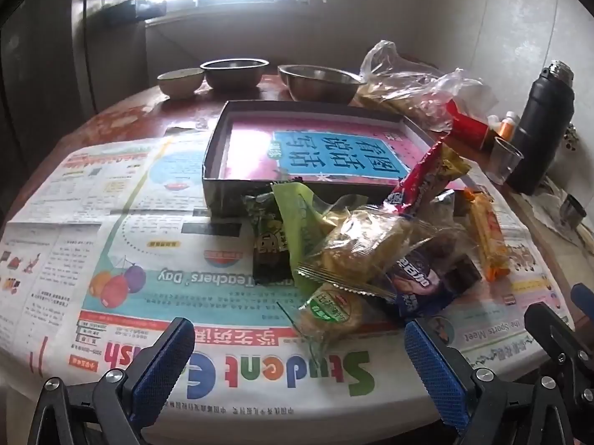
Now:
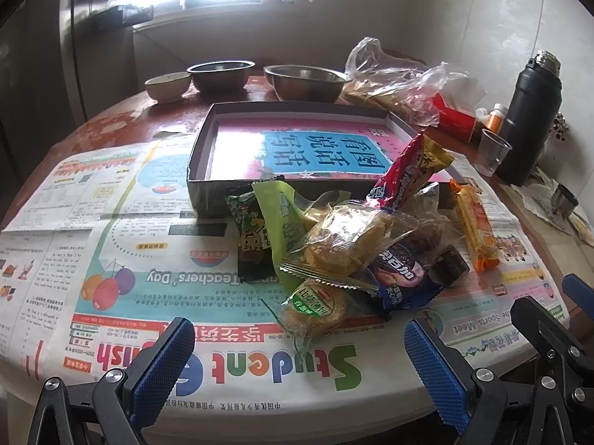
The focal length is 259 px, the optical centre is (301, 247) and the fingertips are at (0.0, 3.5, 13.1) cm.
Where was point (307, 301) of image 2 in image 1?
[325, 306]
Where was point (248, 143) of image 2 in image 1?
[262, 142]
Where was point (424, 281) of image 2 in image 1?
[439, 289]
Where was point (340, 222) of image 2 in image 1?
[360, 228]
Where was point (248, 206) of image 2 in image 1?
[266, 207]
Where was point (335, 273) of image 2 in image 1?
[353, 279]
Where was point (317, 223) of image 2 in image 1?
[335, 227]
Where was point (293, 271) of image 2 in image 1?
[311, 276]
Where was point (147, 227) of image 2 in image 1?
[159, 225]
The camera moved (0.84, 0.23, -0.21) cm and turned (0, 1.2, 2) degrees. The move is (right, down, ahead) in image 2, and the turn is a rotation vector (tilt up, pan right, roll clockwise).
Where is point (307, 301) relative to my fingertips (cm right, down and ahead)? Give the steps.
Same point in image 1: (325, 306)
Lens distortion: small
Corrected for the turn = (325, 306) rotated by (0, -1.2, -2) degrees = (322, 305)
Disparity in x = 322 - 307 = 15 px
Pixels from centre = 322 - 301 = 21 px
Depth = (focal length * move right - pixels from centre * move ahead) / disparity = (259 * 0.84 - 21 * (-0.21)) / 15 = (217.56 - (-4.41)) / 15 = 221.97 / 15 = 14.8 cm
Right of the camera = (x - centre x) * depth / focal length = (307 - 301) * 14.8 / 259 = 0.3 cm
Down from the camera = (y - centre y) * depth / focal length = (301 - 247) * 14.8 / 259 = 3.1 cm
Offset = (right, down, depth) - fingertips = (0.3, 3.1, 14.8) - (0.0, 3.5, 13.1) = (0.3, -0.4, 1.7) cm
Between the fingers? no
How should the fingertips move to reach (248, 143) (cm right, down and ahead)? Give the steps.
Same point in image 1: (262, 142)
Lens distortion: small
Corrected for the turn = (262, 142) rotated by (0, -1.2, -2) degrees = (253, 143)
Disparity in x = 253 - 248 = 5 px, too small to triangulate
Estimated depth ~ 30.7 cm
Right of the camera ~ -6.8 cm
Down from the camera ~ -13.3 cm
Offset = (right, down, depth) - fingertips = (-6.8, -13.3, 30.7) - (0.0, 3.5, 13.1) = (-6.8, -16.8, 17.6) cm
Between the fingers? no
